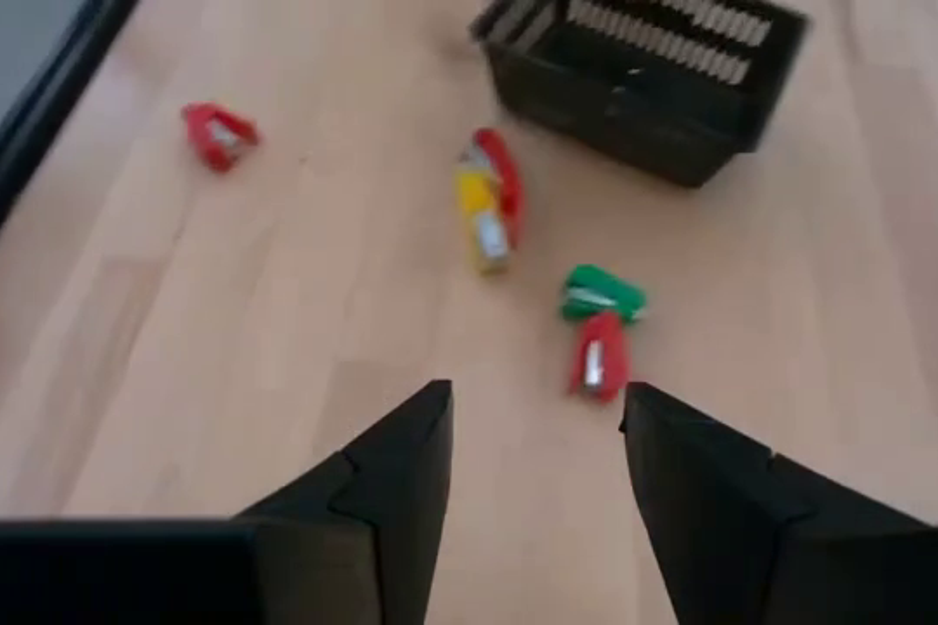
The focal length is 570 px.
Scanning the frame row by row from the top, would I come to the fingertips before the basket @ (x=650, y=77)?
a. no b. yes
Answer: a
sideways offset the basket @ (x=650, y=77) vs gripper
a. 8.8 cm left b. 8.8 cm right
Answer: b
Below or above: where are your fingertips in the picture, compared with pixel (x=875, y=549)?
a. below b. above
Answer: b
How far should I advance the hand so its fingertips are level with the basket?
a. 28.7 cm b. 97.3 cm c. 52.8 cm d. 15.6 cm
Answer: a
